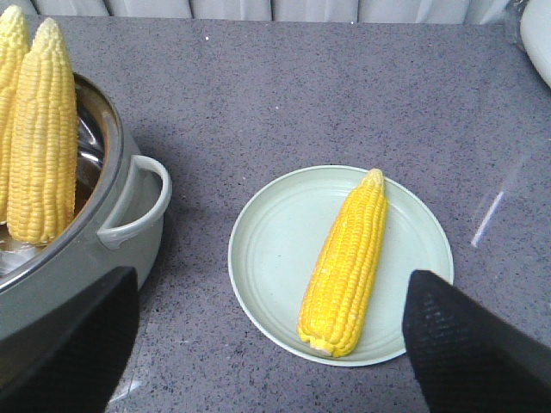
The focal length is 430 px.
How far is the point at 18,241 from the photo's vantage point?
33.4 centimetres

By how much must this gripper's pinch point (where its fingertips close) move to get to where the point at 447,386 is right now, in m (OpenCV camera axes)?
(0.038, 0.014, -0.022)

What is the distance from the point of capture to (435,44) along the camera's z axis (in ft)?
1.979

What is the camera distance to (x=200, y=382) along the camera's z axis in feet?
1.126

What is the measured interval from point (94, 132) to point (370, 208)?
246mm

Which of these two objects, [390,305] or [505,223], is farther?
[505,223]

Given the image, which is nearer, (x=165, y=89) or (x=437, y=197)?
(x=437, y=197)

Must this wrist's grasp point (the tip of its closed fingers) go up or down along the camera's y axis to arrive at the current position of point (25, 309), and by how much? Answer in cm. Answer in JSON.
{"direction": "down", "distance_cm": 4.5}

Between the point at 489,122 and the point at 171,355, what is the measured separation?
426 millimetres

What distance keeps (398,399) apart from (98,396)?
29.3 centimetres

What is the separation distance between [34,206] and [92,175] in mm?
82

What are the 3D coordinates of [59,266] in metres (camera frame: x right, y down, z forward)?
(-0.139, 0.047, 0.272)

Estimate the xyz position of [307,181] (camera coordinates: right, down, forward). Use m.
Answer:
(0.029, -0.011, 0.437)

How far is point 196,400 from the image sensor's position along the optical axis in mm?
335

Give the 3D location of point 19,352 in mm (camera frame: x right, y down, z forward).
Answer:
(-45, 28, 74)

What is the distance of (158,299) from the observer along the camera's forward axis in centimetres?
38.5

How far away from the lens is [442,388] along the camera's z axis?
0.101 meters

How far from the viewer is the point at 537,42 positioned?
52.4cm

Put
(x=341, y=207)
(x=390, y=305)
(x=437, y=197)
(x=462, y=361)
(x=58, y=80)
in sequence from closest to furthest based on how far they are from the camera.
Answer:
(x=462, y=361) → (x=58, y=80) → (x=390, y=305) → (x=341, y=207) → (x=437, y=197)

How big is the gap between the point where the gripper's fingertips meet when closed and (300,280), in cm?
27.0

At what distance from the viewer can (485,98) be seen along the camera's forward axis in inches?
20.98

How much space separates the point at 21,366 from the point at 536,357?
8.8 cm

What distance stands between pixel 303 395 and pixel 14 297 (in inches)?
8.50

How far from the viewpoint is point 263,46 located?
614 millimetres

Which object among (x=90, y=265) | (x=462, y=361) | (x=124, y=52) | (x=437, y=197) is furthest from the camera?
(x=124, y=52)

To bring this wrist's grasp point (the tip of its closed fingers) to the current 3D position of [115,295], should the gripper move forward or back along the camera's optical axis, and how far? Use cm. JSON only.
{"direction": "back", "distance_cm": 1.8}

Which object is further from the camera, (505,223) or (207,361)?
(505,223)
